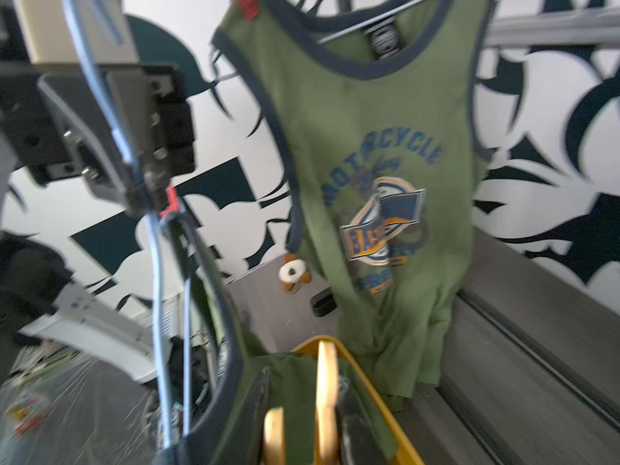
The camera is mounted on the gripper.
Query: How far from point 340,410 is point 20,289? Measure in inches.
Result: 16.9 inches.
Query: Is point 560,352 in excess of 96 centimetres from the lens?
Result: No.
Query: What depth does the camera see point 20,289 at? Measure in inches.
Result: 12.2 inches.
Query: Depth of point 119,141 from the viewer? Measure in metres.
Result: 0.132 metres.
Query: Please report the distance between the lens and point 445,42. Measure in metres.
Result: 0.314 metres.
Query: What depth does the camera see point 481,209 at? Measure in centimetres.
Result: 65.3 centimetres.
